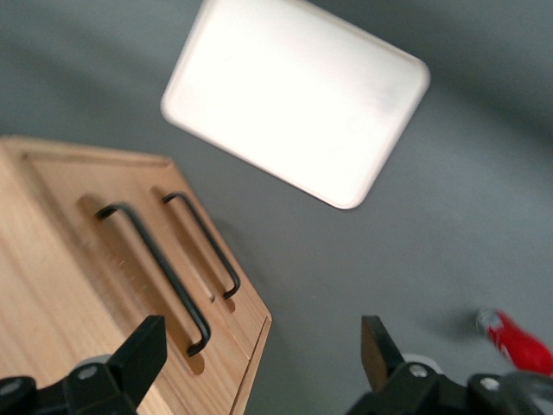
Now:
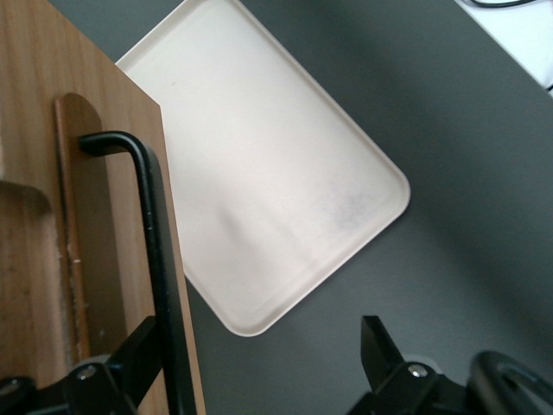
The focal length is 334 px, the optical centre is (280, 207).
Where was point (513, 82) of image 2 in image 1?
out of view
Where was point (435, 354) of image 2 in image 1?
[478, 173]
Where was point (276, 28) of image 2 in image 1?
out of view
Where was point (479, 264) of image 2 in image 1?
[491, 102]
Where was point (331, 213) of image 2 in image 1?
[378, 106]
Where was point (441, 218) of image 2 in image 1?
[455, 80]
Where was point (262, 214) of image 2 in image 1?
[331, 125]
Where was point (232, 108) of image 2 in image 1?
[281, 56]
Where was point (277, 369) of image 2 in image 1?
[377, 222]
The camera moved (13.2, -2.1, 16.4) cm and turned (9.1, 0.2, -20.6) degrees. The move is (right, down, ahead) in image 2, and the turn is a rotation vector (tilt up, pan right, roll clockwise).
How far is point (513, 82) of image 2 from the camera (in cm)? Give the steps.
Same point in image 1: out of view, so can't triangulate
Depth by eye: about 38.5 cm
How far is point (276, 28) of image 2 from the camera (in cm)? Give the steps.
Same point in image 1: out of view, so can't triangulate
Depth by eye: about 42.1 cm
